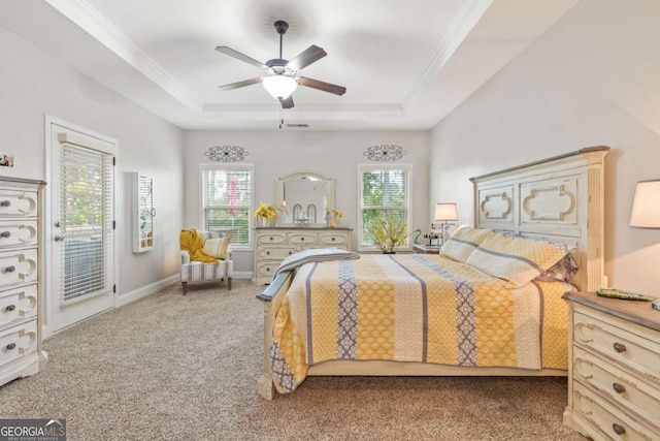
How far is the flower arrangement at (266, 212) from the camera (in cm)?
518.4
